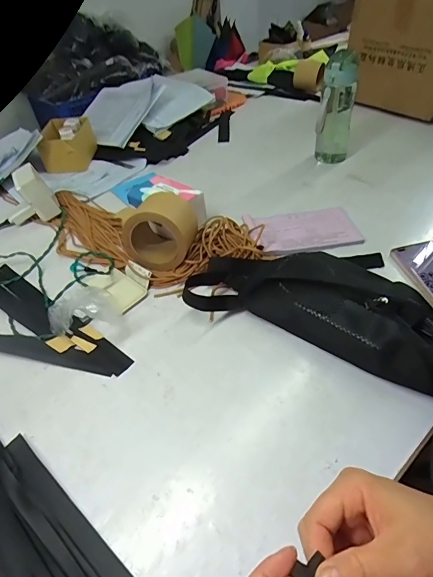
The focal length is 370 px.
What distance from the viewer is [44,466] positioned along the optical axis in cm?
40.2

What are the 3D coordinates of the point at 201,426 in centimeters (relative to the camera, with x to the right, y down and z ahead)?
(-1.7, 15.9, 42.5)

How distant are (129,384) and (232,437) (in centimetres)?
14.7

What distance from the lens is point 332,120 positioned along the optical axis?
78.4 cm

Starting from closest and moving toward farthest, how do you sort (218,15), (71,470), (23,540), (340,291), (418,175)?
1. (23,540)
2. (71,470)
3. (340,291)
4. (418,175)
5. (218,15)

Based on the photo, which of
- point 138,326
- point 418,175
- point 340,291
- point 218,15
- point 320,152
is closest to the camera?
point 340,291

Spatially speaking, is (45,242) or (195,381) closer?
(195,381)

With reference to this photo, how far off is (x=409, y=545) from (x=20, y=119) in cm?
236.5

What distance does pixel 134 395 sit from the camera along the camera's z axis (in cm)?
46.1

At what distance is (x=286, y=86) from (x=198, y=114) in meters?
0.370

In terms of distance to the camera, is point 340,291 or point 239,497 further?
point 340,291

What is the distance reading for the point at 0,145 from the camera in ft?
3.361

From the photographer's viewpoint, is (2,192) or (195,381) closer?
(195,381)

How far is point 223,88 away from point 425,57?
52.9 centimetres

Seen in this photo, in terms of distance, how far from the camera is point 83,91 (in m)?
1.907

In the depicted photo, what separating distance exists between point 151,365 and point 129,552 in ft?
0.671

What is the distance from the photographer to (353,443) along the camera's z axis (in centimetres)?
40.1

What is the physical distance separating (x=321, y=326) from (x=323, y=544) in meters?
0.259

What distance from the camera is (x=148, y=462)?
40.2 cm

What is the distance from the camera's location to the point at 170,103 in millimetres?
1007

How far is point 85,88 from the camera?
75.11 inches

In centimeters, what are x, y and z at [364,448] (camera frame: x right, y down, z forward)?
(15.9, 17.1, 39.7)

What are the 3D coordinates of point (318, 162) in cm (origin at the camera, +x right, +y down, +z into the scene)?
(23.4, -28.9, 85.0)
